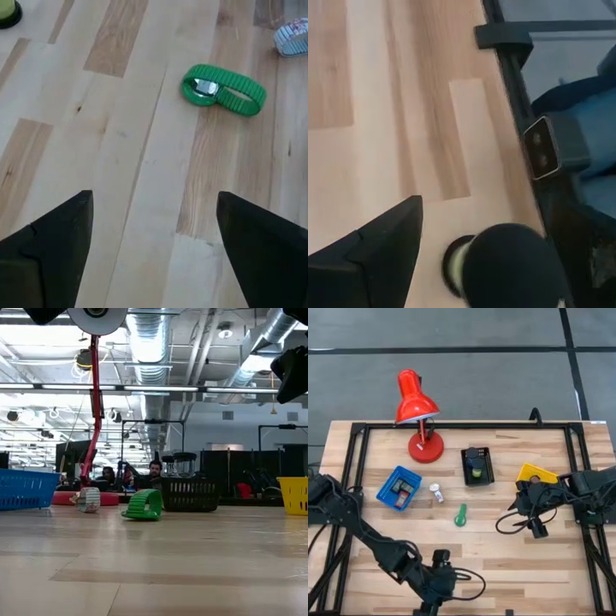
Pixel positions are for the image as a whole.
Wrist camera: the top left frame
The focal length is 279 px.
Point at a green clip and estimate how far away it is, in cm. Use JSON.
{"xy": [223, 90], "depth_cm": 28.5}
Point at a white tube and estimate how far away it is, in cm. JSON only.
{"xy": [304, 34], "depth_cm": 28.5}
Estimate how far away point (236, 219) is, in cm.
8.9
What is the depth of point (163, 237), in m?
0.24
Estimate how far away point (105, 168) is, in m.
0.26
